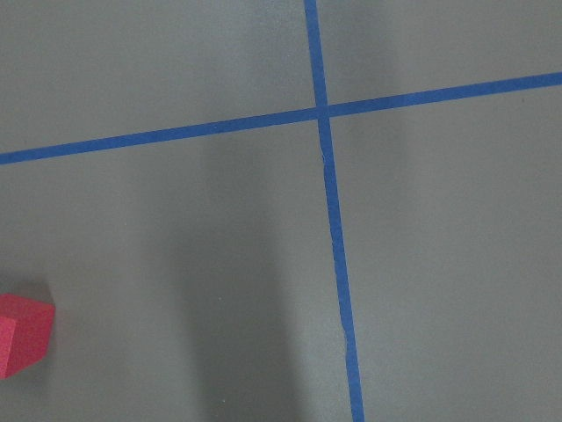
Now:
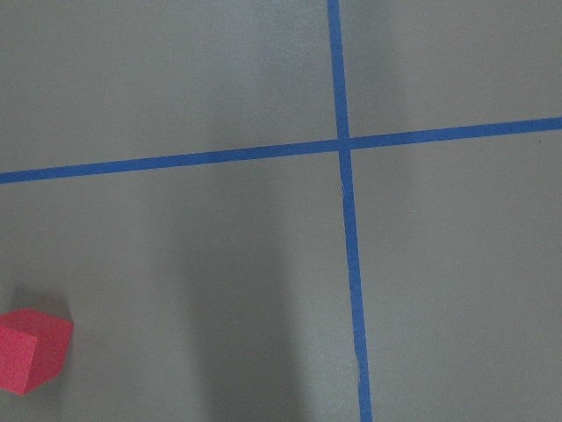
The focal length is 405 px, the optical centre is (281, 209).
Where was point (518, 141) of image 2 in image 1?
[501, 101]
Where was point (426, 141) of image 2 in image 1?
[406, 105]
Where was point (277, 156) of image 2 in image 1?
[256, 128]
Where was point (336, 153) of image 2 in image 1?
[315, 121]
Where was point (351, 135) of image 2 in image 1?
[330, 103]
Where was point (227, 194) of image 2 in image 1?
[206, 169]
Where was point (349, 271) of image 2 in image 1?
[333, 241]
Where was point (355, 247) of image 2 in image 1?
[338, 217]
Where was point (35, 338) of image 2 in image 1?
[14, 322]
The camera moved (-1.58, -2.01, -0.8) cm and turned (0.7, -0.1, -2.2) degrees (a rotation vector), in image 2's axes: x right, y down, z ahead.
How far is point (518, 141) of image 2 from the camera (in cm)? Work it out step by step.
In image 1: (501, 101)
Lens distortion: small
With the camera's turn undone = (501, 101) rotated by (-0.7, 0.1, 2.2) degrees = (505, 115)
Disparity in y = 115 - 141 = -26 px
Pixels from centre = 115 - 209 = -94 px
Depth = (focal length · move down - pixels from centre · move ahead) / disparity = (405 · (-2.01) - (-94) · (-0.8)) / (-26) = (-814.05 - 75.2) / (-26) = -889.25 / (-26) = 34.2 cm
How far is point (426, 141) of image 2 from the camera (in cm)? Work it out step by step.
In image 1: (406, 105)
Lens distortion: small
With the camera's turn undone = (406, 105) rotated by (-0.7, 0.1, 2.2) degrees = (410, 115)
Disparity in y = 115 - 141 = -26 px
Pixels from centre = 115 - 209 = -94 px
Depth = (focal length · move down - pixels from centre · move ahead) / disparity = (405 · (-2.01) - (-94) · (-0.8)) / (-26) = (-814.05 - 75.2) / (-26) = -889.25 / (-26) = 34.2 cm
